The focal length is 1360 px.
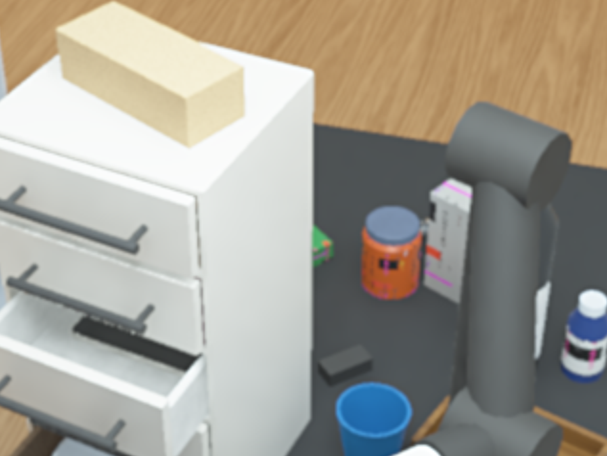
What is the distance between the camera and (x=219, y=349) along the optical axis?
130.0 centimetres

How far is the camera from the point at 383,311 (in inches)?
69.54

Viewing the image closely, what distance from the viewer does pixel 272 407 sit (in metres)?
1.484

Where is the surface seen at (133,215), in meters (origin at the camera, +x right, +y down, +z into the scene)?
(-0.152, -0.011, 1.209)

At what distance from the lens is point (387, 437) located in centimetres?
148.5

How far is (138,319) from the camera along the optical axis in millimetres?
1249

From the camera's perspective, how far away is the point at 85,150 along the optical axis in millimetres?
1219

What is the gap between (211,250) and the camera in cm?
121.9

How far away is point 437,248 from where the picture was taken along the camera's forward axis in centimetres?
175.6

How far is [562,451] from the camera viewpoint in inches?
61.96
